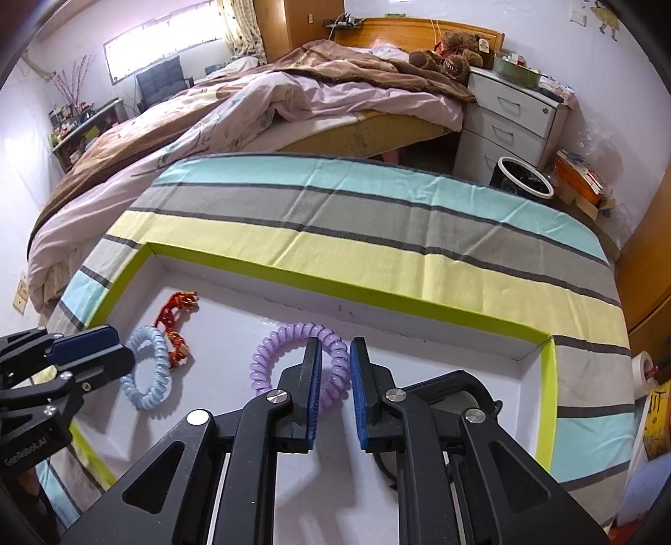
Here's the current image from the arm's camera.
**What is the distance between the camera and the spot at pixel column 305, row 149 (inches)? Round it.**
26

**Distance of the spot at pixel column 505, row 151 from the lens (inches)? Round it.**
31

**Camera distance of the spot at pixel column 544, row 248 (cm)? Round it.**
17

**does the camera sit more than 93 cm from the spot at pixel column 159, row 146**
no

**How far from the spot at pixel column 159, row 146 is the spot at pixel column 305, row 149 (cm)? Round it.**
43

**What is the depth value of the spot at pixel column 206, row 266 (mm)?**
155

